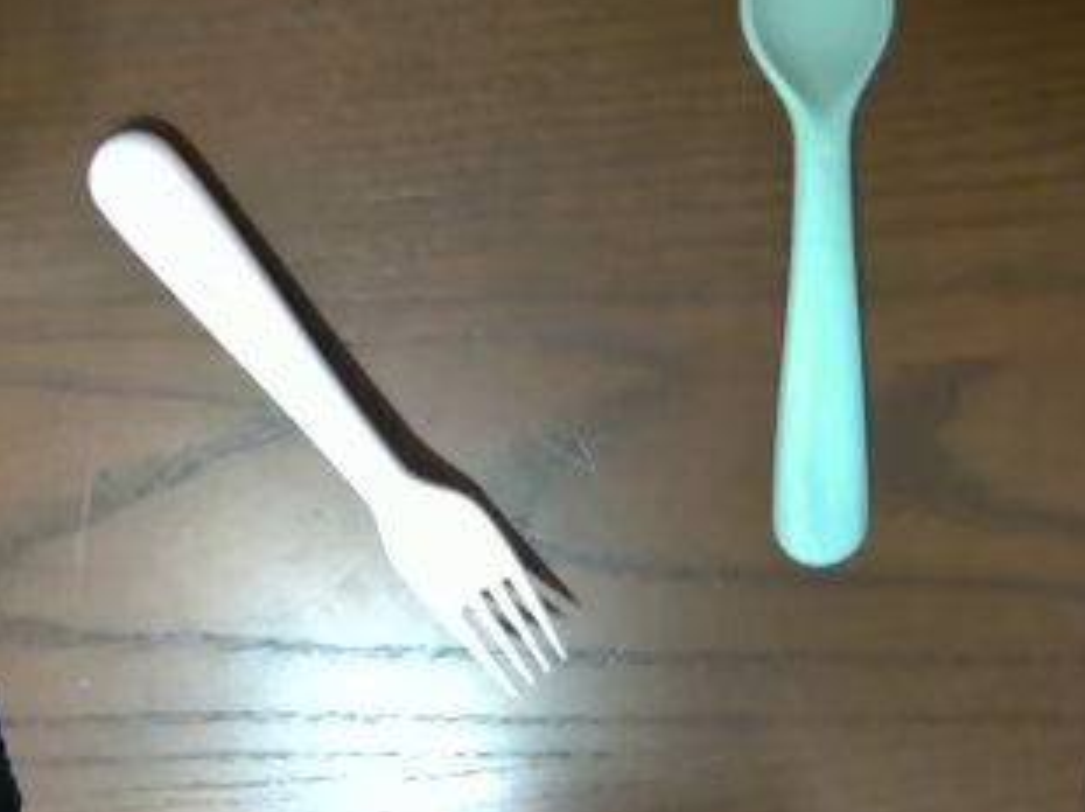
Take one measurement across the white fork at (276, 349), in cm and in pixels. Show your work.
True span: about 16.4 cm
Edge pixels: (102, 146), (548, 666)
Span in the image = sqrt((548 - 102)^2 + (666 - 146)^2) = 685 px
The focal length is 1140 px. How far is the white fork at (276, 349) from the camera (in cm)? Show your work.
Depth = focal length * true span / span in the image = 1140 * 16.4 / 685 = 27.3 cm
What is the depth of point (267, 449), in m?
0.276
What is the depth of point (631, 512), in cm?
27.7
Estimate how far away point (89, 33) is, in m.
0.258
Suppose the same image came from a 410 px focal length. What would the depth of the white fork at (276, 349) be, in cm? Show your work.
Depth = focal length * true span / span in the image = 410 * 16.4 / 685 = 9.8 cm
